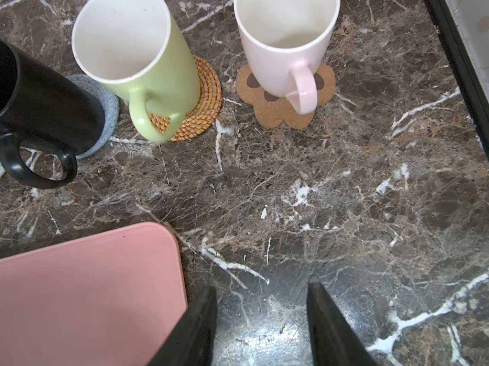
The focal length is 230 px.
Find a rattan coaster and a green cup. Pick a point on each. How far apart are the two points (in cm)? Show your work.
Rattan coaster: at (201, 117), depth ≈ 27.8 cm
Green cup: at (130, 49), depth ≈ 23.2 cm
Difference in the image plane ≈ 8.1 cm
Depth difference = 27.8 - 23.2 = 4.6 cm
Total distance = √(difference in the image plane² + depth difference²) = √(8.1² + 4.6²) = 9.3 cm
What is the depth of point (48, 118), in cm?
21.6
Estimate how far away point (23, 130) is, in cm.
20.5
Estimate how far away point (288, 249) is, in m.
0.25
